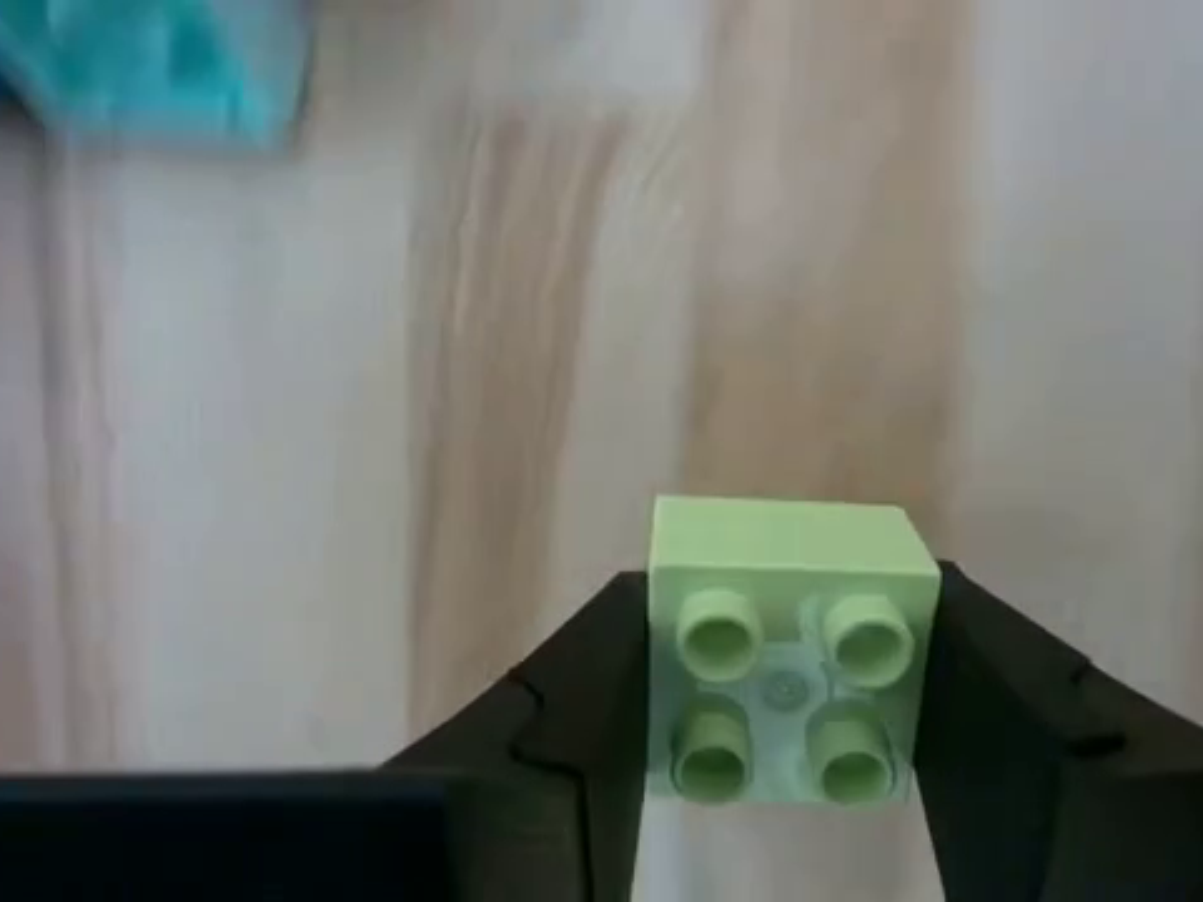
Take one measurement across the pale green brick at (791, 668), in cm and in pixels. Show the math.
Actual size ~ 3.5 cm
Opposite edges: (790, 803), (794, 503)
Size in pixels = sqrt((794 - 790)**2 + (803 - 503)**2) = 300 px
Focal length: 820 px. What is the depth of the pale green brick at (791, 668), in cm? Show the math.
Distance = focal length * actual size / size in pixels = 820 * 3.5 / 300 = 9.6 cm
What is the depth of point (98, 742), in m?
0.133
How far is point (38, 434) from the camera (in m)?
0.127
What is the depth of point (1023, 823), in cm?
6.6
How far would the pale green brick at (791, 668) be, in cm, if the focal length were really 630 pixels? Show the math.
Distance = focal length * actual size / size in pixels = 630 * 3.5 / 300 = 7.3 cm
